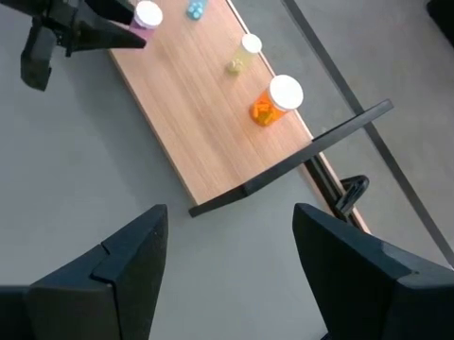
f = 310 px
Is the orange bottle at 279,100 wider than a width of 2 cm?
Yes.
As seen in the frame, should the orange bottle at 279,100 be carried up or down to reach the small yellowish bottle at 250,48?
Up.
